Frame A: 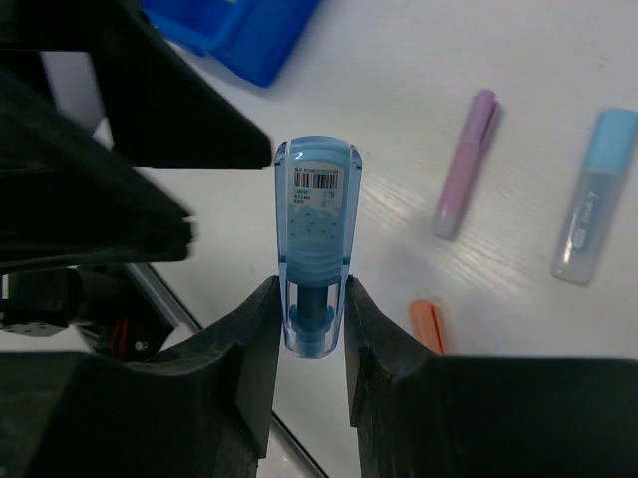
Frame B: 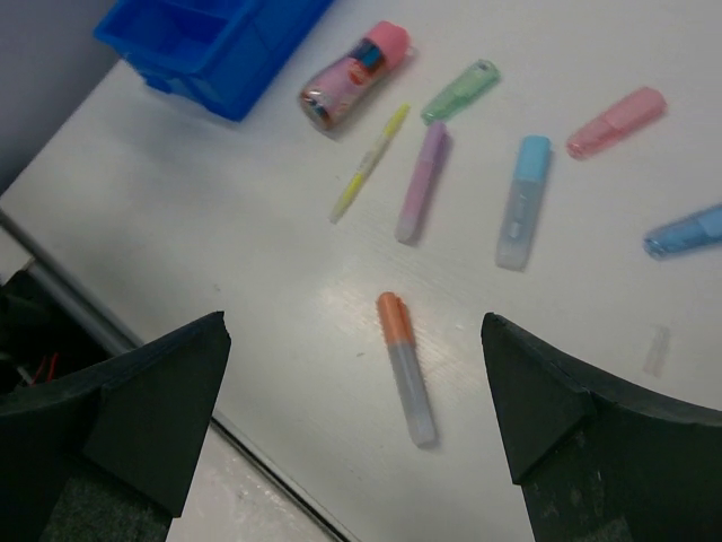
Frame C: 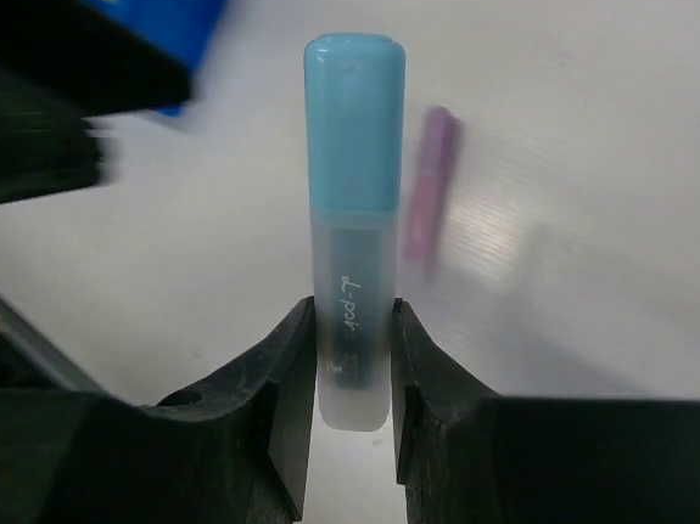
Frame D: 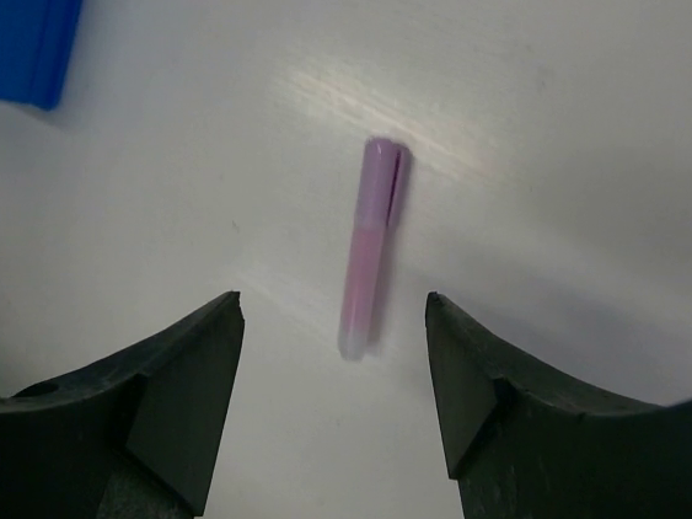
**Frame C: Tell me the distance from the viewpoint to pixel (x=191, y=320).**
Approx. 0.392 meters

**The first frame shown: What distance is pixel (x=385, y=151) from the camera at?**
Approx. 0.349 meters

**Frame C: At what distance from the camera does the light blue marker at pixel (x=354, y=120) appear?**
Approx. 0.112 meters

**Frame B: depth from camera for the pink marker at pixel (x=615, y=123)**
Approx. 0.363 meters

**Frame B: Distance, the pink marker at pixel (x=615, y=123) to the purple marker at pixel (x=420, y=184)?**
Approx. 0.168 meters

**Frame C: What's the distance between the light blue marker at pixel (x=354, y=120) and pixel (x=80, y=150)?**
Approx. 0.059 meters

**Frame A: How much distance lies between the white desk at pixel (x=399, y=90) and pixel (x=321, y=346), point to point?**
Approx. 0.280 meters

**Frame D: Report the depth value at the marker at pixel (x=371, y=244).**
Approx. 0.247 meters

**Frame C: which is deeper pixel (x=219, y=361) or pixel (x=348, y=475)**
Pixel (x=219, y=361)

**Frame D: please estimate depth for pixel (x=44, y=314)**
Approx. 0.362 meters

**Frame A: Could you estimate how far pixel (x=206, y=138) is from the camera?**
Approx. 0.169 meters

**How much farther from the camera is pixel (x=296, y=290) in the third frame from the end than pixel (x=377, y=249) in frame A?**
0.068 meters

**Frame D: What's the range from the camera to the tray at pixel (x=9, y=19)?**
Approx. 0.269 meters

